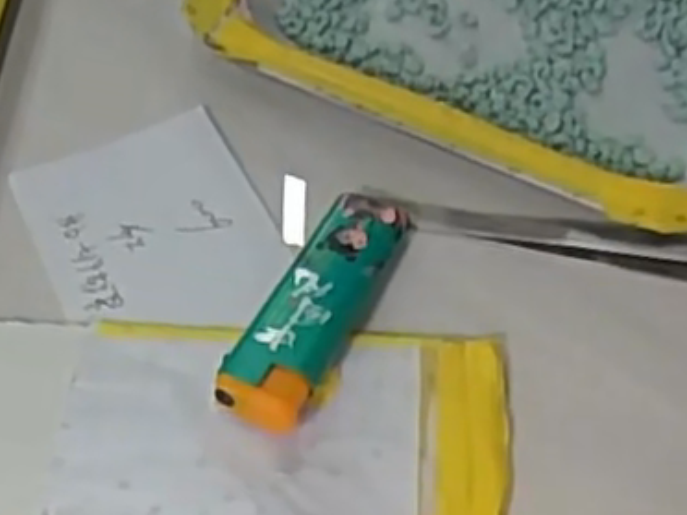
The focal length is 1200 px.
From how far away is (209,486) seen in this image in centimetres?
28.8

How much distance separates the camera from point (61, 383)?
0.31 meters

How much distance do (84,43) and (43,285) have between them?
0.10 meters

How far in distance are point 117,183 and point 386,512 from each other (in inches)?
5.17

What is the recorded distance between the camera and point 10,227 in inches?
13.65

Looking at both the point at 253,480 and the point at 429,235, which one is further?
the point at 429,235

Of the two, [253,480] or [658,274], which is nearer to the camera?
[253,480]

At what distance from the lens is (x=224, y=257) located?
0.34m

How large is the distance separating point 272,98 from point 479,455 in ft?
0.42

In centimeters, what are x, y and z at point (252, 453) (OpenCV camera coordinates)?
(-2.2, 4.7, 29.4)

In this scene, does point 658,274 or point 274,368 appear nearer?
point 274,368

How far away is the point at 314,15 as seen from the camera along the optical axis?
0.40 metres

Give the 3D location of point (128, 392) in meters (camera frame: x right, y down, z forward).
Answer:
(-0.055, 0.034, 0.308)

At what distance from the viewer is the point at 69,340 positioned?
1.048 feet

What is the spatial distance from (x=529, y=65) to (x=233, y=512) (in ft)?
0.59

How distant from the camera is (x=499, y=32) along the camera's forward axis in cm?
39.9

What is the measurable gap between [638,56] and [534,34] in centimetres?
3.4

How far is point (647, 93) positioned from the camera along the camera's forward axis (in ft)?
1.25

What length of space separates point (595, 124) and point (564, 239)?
1.97 inches

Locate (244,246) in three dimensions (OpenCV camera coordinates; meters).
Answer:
(-0.028, -0.003, 0.341)

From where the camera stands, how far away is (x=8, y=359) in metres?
0.32
